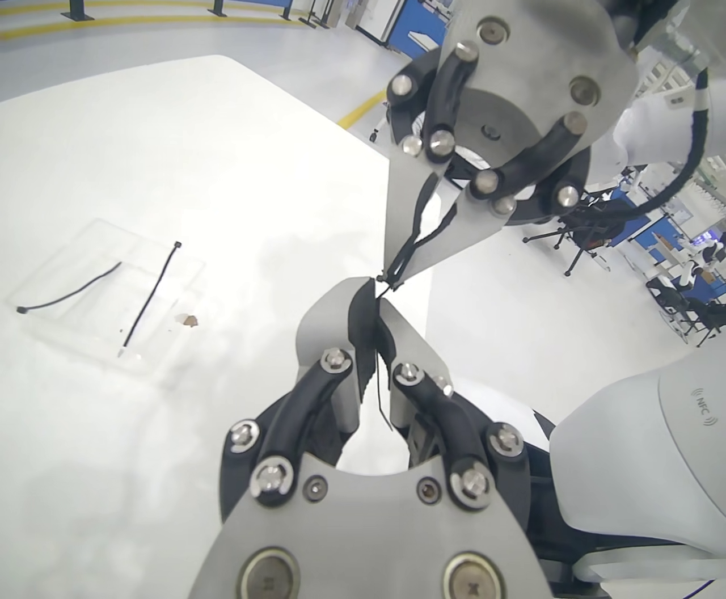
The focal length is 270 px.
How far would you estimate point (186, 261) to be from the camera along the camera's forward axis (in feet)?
0.867

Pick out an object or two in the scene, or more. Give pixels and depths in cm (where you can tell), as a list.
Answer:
- curved tie (71, 295)
- tiny brown crumb (188, 321): 23.4 cm
- straight tie (150, 296)
- flat clear plastic tray (96, 244)
- zip tie (379, 392)

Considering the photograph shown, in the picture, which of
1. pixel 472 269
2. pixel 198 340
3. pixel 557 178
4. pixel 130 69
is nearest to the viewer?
pixel 557 178

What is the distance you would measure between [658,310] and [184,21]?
20.178 ft

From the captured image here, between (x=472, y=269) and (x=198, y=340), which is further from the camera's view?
(x=472, y=269)

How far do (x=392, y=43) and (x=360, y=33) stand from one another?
53.3 centimetres

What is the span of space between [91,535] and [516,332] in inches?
76.17

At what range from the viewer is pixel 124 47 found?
4.583ft

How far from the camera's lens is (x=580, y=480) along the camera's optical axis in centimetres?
33.3

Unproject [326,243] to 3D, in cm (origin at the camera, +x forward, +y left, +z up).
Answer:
(37.8, 5.9, 7.8)

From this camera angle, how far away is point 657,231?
12.864 ft

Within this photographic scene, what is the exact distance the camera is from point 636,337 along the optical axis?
102.38 inches

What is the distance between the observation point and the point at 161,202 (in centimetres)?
28.7

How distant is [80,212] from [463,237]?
1.127ft

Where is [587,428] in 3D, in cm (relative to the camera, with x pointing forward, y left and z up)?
(34.8, -29.2, -17.4)

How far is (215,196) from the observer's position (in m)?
0.330

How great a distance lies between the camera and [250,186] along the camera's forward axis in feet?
1.209

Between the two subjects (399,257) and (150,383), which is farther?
(150,383)
